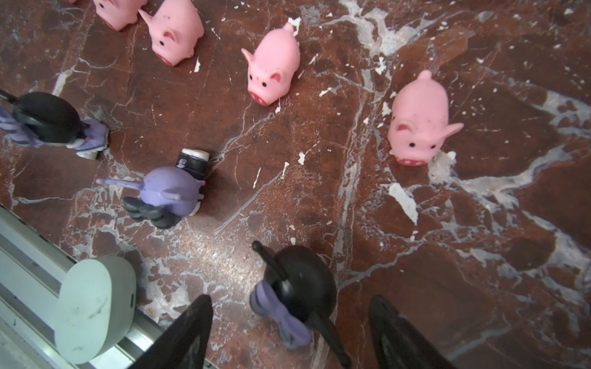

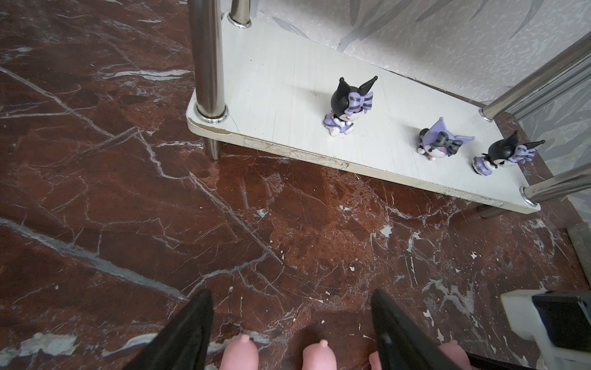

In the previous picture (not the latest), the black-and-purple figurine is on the left.
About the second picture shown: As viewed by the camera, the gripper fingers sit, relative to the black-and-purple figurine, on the left.
